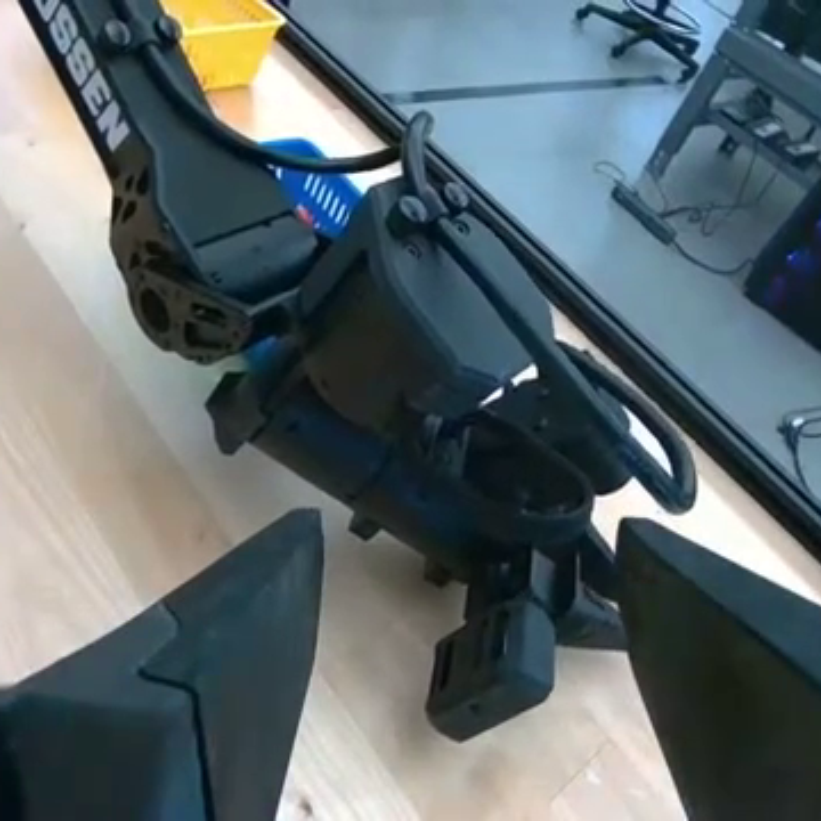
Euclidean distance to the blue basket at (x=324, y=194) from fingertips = 39cm.
